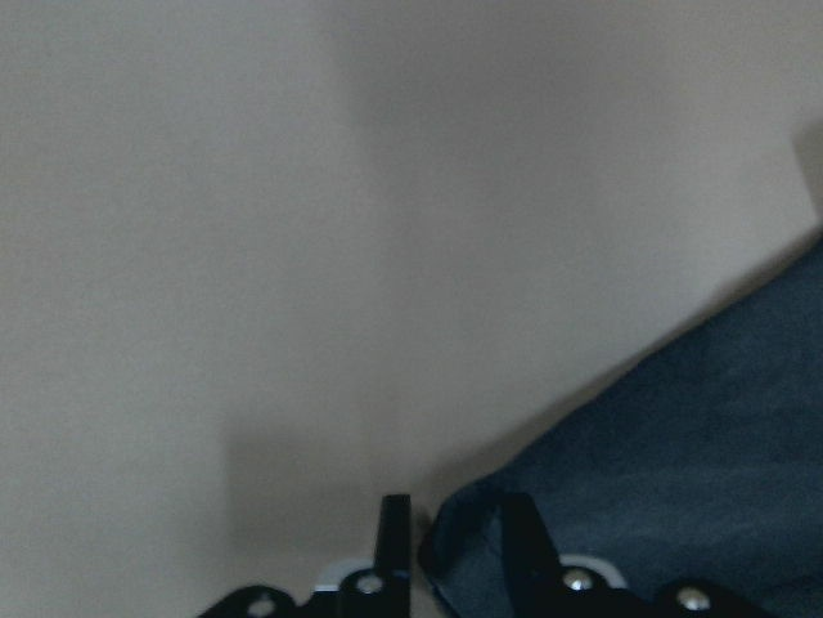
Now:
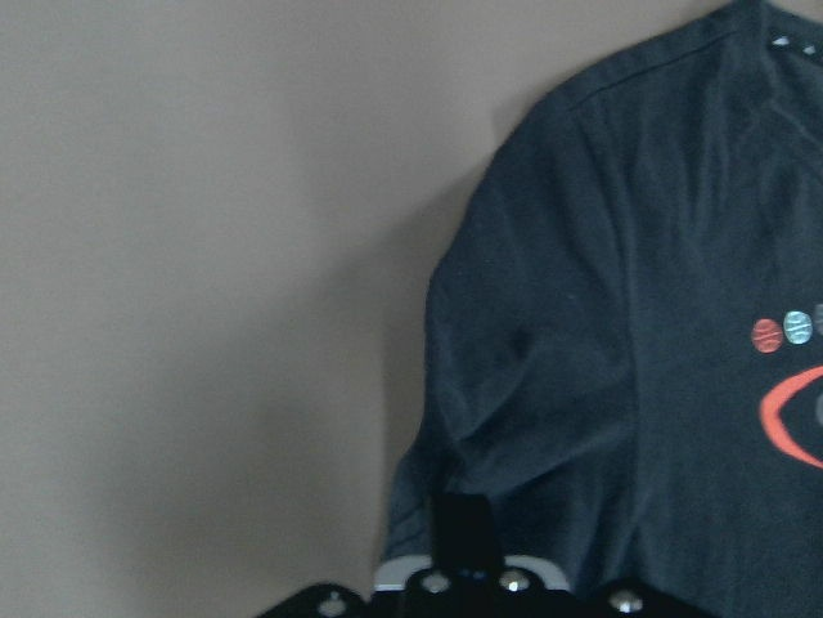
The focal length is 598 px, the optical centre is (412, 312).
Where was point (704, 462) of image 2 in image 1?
out of view
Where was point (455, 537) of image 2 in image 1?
on the gripper
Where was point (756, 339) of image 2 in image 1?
out of view
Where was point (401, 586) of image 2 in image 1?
on the gripper
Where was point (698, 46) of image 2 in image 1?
out of view
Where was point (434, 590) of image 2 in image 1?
on the gripper
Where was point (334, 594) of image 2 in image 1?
on the gripper
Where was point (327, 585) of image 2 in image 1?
on the gripper
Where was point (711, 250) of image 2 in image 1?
out of view
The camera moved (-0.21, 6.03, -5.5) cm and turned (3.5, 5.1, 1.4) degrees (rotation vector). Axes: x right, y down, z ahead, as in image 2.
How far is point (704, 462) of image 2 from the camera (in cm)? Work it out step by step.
Same point in image 1: out of view, so can't triangulate
Estimated depth ~ 25.5 cm
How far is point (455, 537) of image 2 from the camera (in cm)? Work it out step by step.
Same point in image 1: it moves with the camera, so can't triangulate
Estimated depth ~ 12.8 cm
